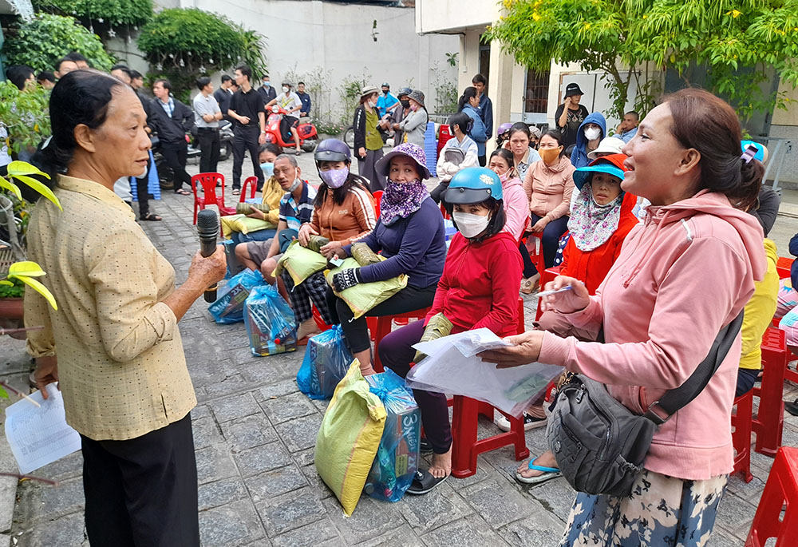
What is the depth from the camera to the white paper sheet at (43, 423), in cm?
202.5
